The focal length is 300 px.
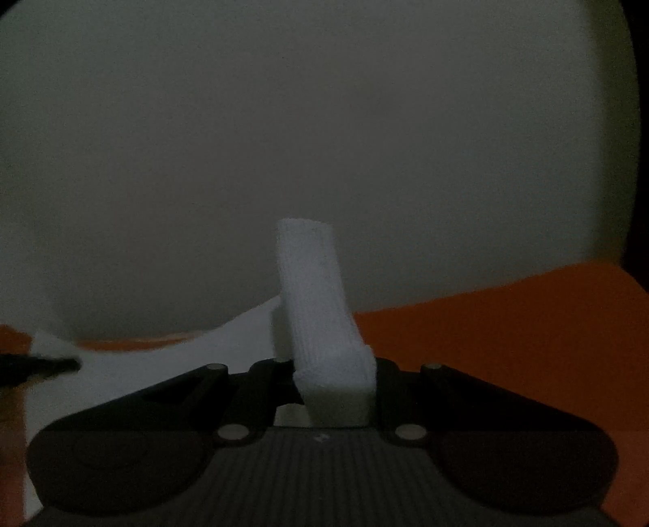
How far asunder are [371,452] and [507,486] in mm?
28

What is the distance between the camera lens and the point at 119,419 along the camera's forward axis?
0.172 ft

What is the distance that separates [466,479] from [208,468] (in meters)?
0.05

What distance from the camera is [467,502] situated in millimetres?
34

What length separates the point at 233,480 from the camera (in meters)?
0.04

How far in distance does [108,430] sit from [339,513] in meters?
0.05

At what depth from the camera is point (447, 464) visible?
0.145ft

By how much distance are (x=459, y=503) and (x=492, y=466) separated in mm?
12

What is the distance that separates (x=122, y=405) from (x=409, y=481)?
0.224 ft

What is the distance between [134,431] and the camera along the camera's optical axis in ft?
0.16

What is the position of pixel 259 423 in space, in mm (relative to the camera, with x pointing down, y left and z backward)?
(33, 14, -58)

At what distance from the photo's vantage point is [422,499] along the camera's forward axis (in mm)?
37

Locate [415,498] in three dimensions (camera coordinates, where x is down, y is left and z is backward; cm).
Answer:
(3.8, -1.6, -3.8)

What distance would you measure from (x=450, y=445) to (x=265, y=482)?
0.04 m

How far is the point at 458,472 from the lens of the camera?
0.04 meters

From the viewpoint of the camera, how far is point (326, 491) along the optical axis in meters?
0.04

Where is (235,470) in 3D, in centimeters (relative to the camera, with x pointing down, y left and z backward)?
(3.7, 1.6, -4.5)

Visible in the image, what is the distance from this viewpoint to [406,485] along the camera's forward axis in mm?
41
